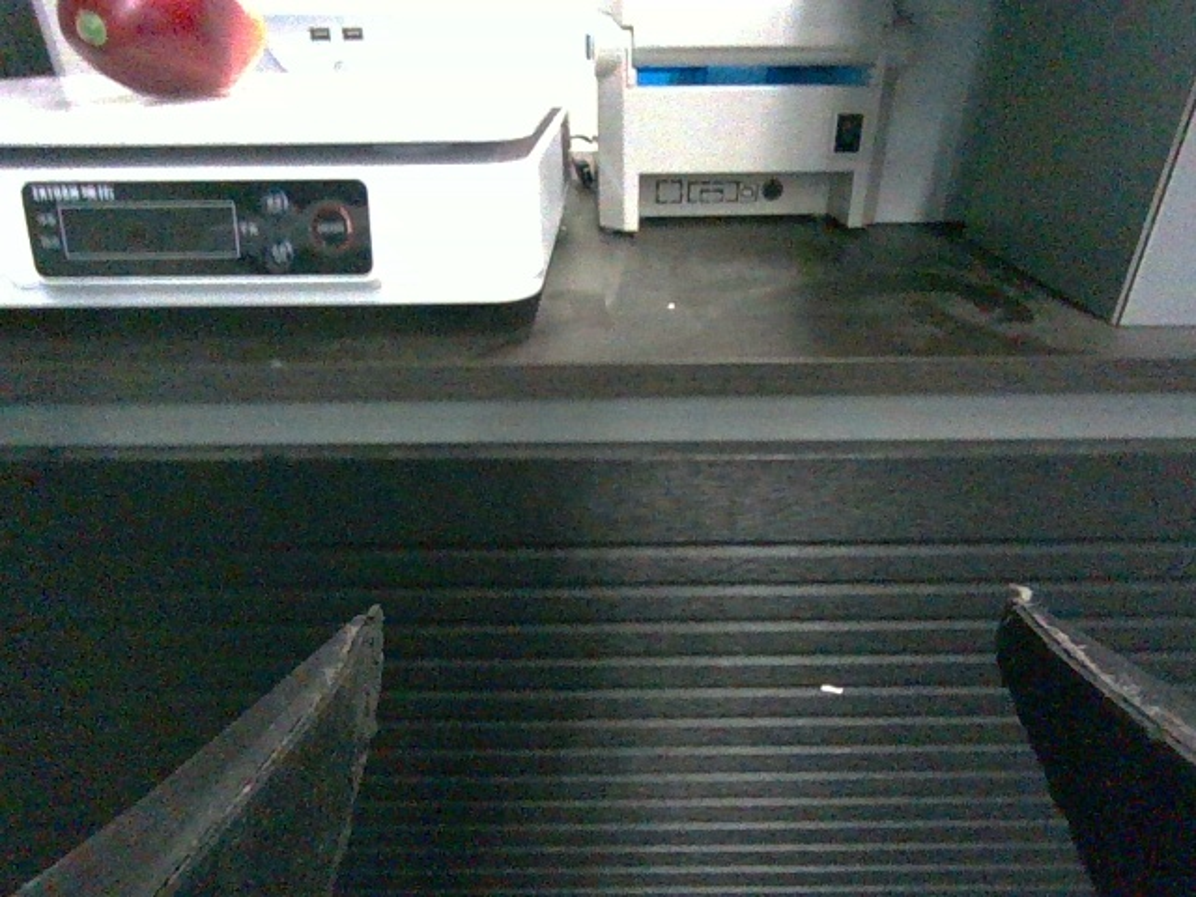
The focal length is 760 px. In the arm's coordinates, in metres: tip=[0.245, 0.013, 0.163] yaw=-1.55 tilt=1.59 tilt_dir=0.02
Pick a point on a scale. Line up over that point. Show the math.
Scale: at (283, 169)
Where the gripper would land: (663, 843)
Error right in the image ≈ -0.131 m
Error up in the image ≈ 0.218 m
Image right, in the arm's axes = (cos(yaw), sin(yaw)) = (cos(-1.55), sin(-1.55)) = (0.021, -1.000)
Image up, in the arm's axes = (-sin(yaw), cos(yaw)) = (1.000, 0.021)
Move = error right * image right + error up * image up = -0.131 * (0.021, -1.000) + 0.218 * (1.000, 0.021) = (0.215, 0.136) m
Target = tip + move = (0.245, 0.013) + (0.215, 0.136) = (0.460, 0.149) m
Distance to move = sqrt(0.215^2 + 0.136^2) = 0.254 m
Lined up before the move (within 0.02 m)? 0.254 >= 0.02, so no
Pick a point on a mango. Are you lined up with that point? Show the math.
Mango: at (159, 42)
Where the gripper would land: (663, 843)
Error right in the image ≈ -0.193 m
Error up in the image ≈ 0.270 m
Image right, in the arm's axes = (cos(yaw), sin(yaw)) = (cos(-1.55), sin(-1.55)) = (0.021, -1.000)
Image up, in the arm's axes = (-sin(yaw), cos(yaw)) = (1.000, 0.021)
Move = error right * image right + error up * image up = -0.193 * (0.021, -1.000) + 0.270 * (1.000, 0.021) = (0.266, 0.199) m
Target = tip + move = (0.245, 0.013) + (0.266, 0.199) = (0.511, 0.212) m
Distance to move = sqrt(0.266^2 + 0.199^2) = 0.332 m
Lined up (within 0.02 m)? 0.332 >= 0.02, so no
